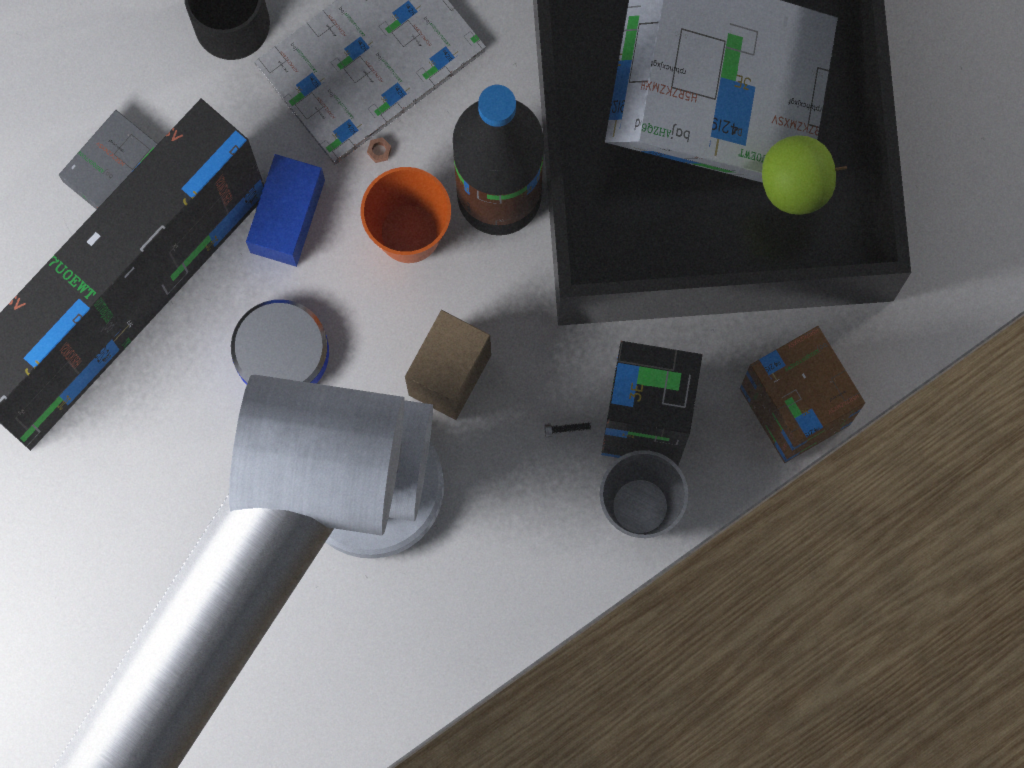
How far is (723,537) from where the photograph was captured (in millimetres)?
3412

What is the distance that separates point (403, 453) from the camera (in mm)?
2319

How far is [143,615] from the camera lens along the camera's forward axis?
253.9 cm

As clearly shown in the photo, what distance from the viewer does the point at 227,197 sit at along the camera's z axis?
249.6 cm

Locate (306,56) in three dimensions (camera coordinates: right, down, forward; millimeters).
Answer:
(-185, -295, 2615)

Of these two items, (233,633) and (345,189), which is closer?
(233,633)

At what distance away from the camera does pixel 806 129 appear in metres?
2.554

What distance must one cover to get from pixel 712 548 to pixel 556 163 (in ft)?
3.342

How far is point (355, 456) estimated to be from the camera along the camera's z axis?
1945mm

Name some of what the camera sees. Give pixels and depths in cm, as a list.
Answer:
- nut [382, 156]: 260.1 cm
- box [801, 394]: 245.2 cm

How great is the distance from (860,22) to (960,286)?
0.828 feet

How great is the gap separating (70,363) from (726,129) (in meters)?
0.598

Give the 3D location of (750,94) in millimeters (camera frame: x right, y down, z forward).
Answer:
(207, -252, 2520)

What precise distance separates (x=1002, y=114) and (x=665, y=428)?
0.487 meters

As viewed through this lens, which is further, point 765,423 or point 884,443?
point 884,443

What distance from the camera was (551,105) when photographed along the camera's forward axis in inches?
98.26

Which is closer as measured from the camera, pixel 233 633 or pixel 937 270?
pixel 233 633

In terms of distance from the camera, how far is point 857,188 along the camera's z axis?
2603 millimetres
